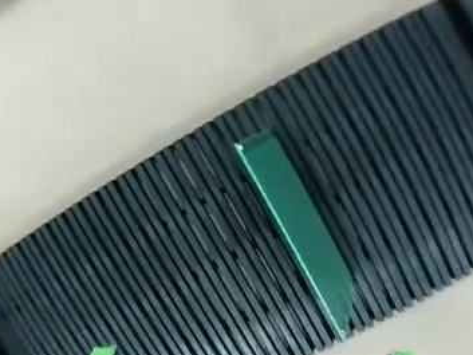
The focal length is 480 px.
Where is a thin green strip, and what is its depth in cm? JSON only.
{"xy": [295, 232], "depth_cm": 26.3}
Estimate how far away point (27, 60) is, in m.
0.333
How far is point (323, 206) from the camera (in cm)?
31.6
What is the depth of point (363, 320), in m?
0.327
